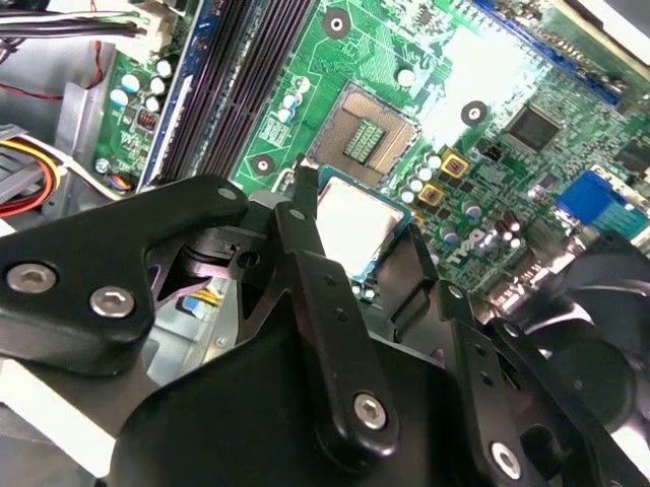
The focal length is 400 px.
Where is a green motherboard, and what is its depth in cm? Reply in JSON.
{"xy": [396, 88], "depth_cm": 18.5}
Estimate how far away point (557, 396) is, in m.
0.098
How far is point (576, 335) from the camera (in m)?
0.162
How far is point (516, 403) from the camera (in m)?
0.104
